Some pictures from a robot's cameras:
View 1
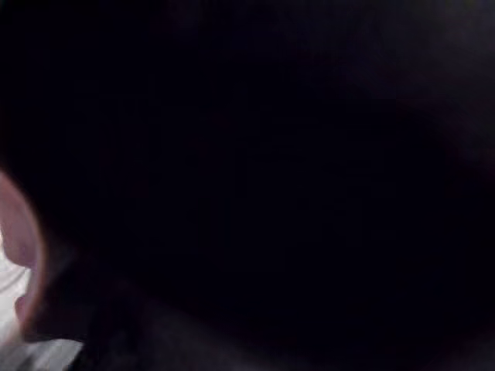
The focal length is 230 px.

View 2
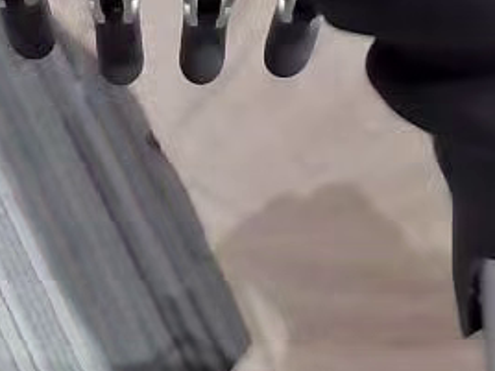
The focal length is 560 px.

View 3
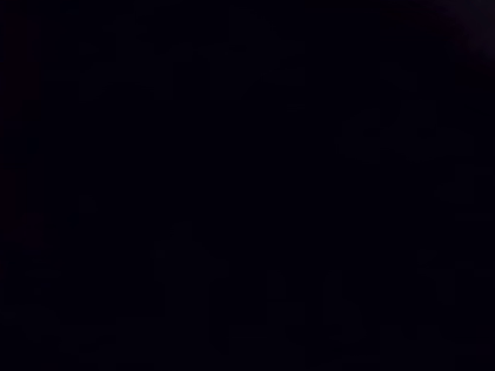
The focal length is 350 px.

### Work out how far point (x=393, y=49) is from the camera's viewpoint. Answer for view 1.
Looks like 76 millimetres.

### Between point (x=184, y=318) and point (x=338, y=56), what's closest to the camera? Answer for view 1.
Point (x=184, y=318) is nearer.

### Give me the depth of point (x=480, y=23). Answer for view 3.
66 millimetres.

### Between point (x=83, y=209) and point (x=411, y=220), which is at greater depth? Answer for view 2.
I'd go with point (x=83, y=209).

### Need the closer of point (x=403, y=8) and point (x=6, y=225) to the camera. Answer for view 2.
Point (x=403, y=8) is closer.

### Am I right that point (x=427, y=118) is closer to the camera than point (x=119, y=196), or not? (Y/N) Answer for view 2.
Y

